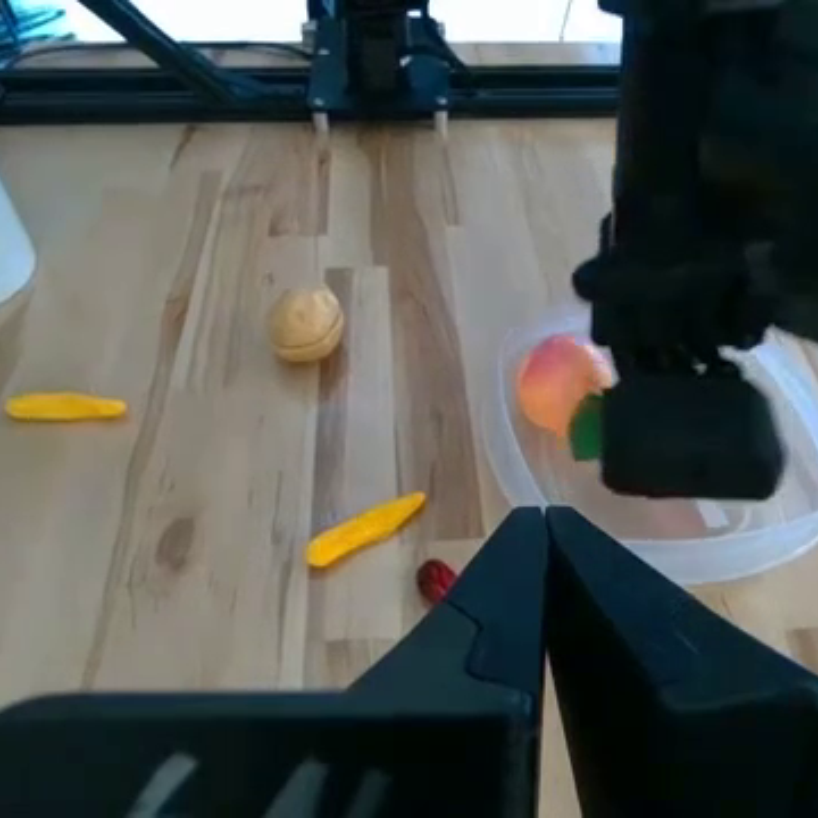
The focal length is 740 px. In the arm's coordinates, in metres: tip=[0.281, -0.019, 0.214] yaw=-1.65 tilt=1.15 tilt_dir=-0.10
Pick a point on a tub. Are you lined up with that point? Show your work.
Tub: pixel (807, 512)
Where the gripper would land if lowered straight down: below the picture
Offset right in the picture ≈ 0.172 m
Offset up in the picture ≈ 0.174 m
Picture right, in the arm's axes = (cos(yaw), sin(yaw)) = (cos(-1.65), sin(-1.65)) = (-0.079, -0.997)
Picture up, in the arm's axes = (-sin(yaw), cos(yaw)) = (0.997, -0.079)
Move = offset right × picture right + offset up × picture up = 0.172 × (-0.079, -0.997) + 0.174 × (0.997, -0.079) = (0.160, -0.185) m
New position = tip + move = (0.281, -0.019) + (0.160, -0.185) = (0.441, -0.204) m
Length of the move = √(0.160² + (-0.185)²) = 0.245 m
Lined up (within 0.02 m)? 0.245 ≥ 0.02, so no
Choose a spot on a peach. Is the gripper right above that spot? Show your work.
Peach: pixel (560, 389)
Where the gripper would land if lowered straight down: below the picture
Offset right in the picture ≈ 0.042 m
Offset up in the picture ≈ 0.230 m
Picture right, in the arm's axes = (cos(yaw), sin(yaw)) = (cos(-1.65), sin(-1.65)) = (-0.079, -0.997)
Picture up, in the arm's axes = (-sin(yaw), cos(yaw)) = (0.997, -0.079)
Move = offset right × picture right + offset up × picture up = 0.042 × (-0.079, -0.997) + 0.230 × (0.997, -0.079) = (0.226, -0.060) m
New position = tip + move = (0.281, -0.019) + (0.226, -0.060) = (0.507, -0.079) m
Length of the move = √(0.226² + (-0.060)²) = 0.234 m
Lined up (within 0.02 m)? 0.234 ≥ 0.02, so no
